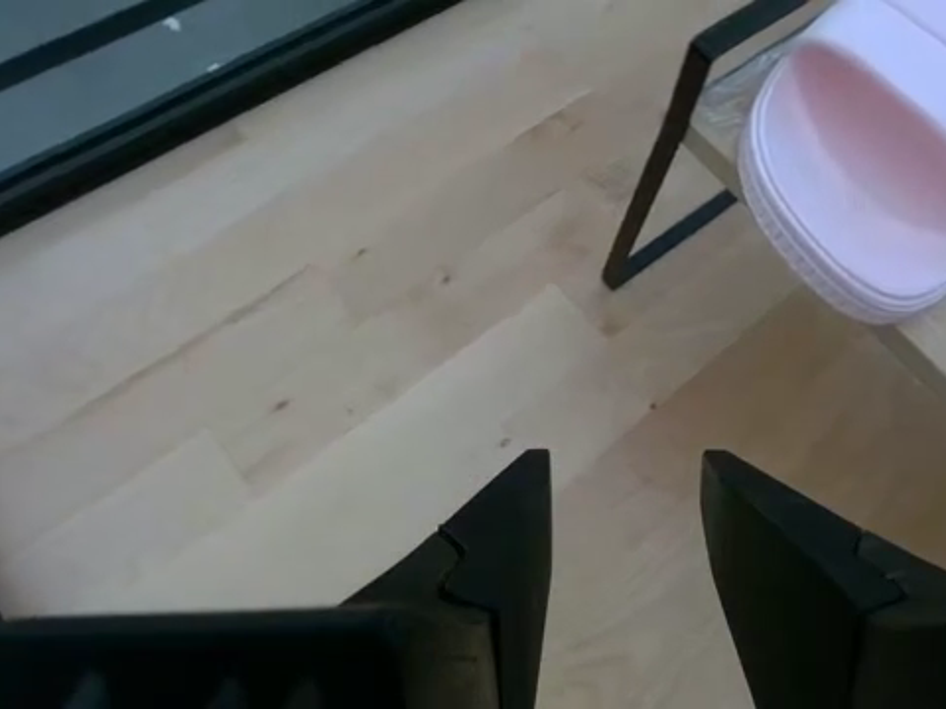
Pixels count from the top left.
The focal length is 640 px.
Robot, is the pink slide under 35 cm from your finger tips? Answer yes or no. yes
